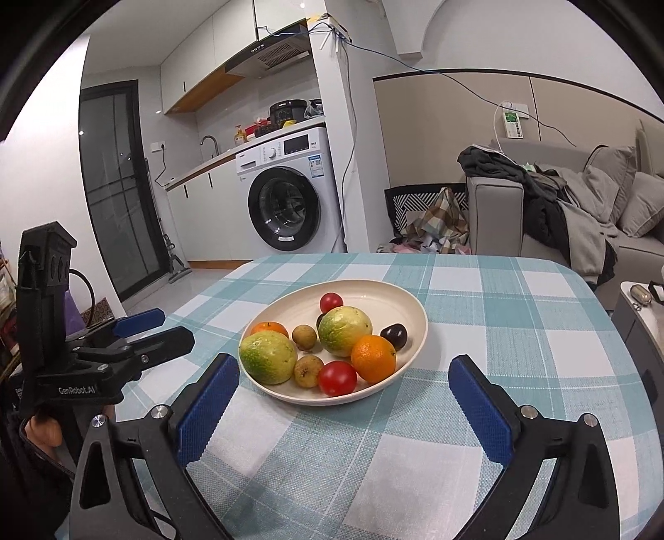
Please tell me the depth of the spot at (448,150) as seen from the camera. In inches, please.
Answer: The camera is 47.5 inches from the spot at (448,150).
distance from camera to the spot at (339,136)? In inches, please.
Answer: Its depth is about 38.6 inches.
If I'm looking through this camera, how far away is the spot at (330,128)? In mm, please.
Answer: 969 millimeters.
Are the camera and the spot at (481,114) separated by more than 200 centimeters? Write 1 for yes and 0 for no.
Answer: 0
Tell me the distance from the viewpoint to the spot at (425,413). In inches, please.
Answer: 6.4 inches or so.
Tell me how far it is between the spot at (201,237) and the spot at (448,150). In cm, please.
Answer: Straight line: 184.8 centimeters.
